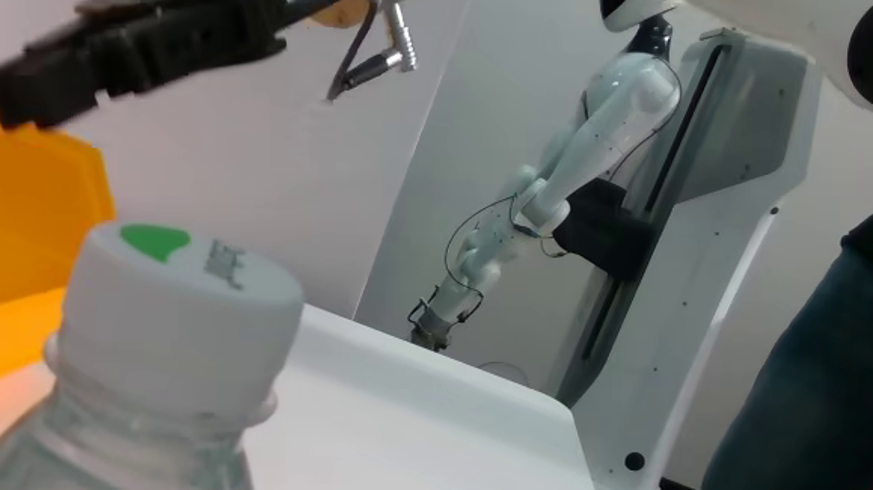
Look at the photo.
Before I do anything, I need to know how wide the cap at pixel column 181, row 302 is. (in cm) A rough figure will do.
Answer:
3
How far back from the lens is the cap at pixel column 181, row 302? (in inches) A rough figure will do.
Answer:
5
